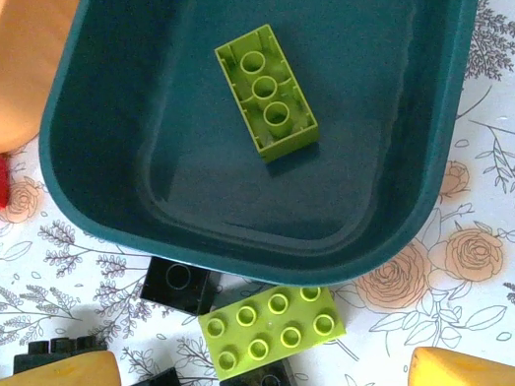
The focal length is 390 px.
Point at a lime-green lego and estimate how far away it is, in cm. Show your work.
Pixel: (269, 96)
Endpoints: (240, 38), (293, 150)
Span in the image = √((293 - 240)² + (150 - 38)²) = 124 px
Real span ≈ 6.6 cm
Depth = focal length · real span / span in the image = 390 · 6.6 / 124 = 20.8 cm
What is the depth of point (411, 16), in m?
0.210
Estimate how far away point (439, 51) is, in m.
0.156
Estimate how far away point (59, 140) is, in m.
0.167
